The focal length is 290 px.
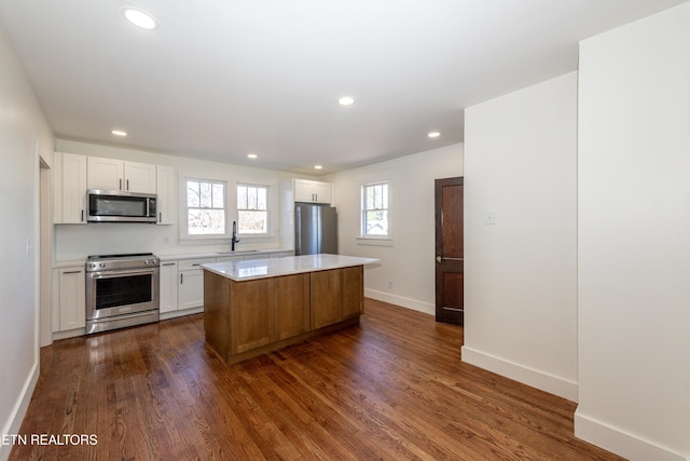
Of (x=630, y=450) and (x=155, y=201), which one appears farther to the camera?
(x=155, y=201)

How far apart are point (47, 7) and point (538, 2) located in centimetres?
257

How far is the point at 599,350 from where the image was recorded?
1.78m

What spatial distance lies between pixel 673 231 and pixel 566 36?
1292 mm

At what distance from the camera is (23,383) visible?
6.88 feet

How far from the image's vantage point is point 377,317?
4.21 meters

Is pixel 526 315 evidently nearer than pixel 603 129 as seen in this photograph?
No

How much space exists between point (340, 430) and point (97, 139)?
455cm

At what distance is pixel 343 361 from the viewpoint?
113 inches

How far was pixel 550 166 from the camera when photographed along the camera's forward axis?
2320 mm

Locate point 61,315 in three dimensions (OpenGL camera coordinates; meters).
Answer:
(-3.33, -1.00, -3.38)

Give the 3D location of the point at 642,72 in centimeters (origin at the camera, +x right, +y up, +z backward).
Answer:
(170, 90, -164)

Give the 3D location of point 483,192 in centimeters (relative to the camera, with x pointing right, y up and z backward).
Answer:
(130, 35, -269)

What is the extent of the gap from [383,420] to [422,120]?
112 inches

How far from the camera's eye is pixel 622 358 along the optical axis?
5.58 ft

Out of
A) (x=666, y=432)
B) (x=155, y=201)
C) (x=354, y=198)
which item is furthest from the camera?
(x=354, y=198)

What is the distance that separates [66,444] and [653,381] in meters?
3.48

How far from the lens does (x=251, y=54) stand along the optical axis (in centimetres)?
192

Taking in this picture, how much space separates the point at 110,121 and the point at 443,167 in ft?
13.7

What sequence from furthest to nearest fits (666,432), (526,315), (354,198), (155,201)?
(354,198) > (155,201) > (526,315) > (666,432)

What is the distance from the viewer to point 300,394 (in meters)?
2.28

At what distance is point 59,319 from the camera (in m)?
3.37

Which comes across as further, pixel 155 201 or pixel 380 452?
pixel 155 201
